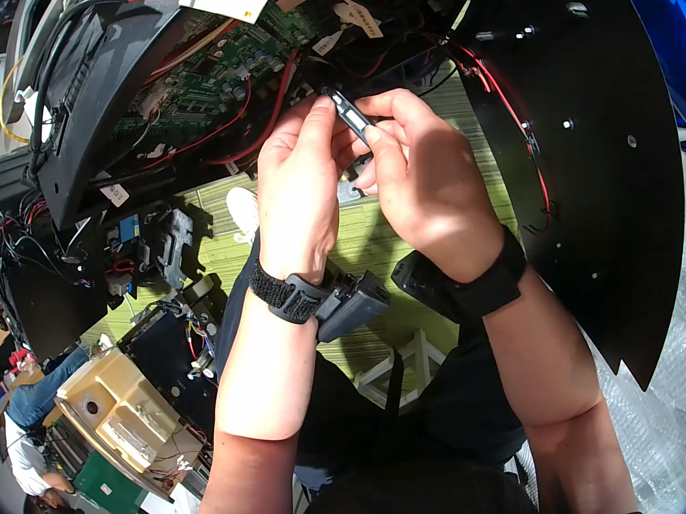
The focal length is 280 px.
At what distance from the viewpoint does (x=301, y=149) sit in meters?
0.164

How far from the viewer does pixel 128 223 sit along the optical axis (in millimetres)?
571

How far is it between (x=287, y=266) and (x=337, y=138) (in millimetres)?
119

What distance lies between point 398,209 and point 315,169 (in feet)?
0.181

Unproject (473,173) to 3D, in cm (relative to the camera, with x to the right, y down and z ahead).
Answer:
(7.6, -4.9, 14.5)

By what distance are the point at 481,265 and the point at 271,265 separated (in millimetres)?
127

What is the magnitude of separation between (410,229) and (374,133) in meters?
0.078

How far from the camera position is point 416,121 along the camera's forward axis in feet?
0.474

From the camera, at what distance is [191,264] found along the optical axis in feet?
2.660

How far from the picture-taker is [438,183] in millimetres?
139

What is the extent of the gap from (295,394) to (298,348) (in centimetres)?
5.2

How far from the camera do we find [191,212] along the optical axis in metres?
0.746

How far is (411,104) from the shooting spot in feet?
0.482

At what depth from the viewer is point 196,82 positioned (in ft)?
0.463

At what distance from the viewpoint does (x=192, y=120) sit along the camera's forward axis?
7.30 inches

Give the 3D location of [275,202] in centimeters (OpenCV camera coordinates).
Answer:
(-4.2, -3.3, 16.7)

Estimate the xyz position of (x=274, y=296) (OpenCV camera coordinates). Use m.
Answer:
(-0.045, 0.026, 0.179)
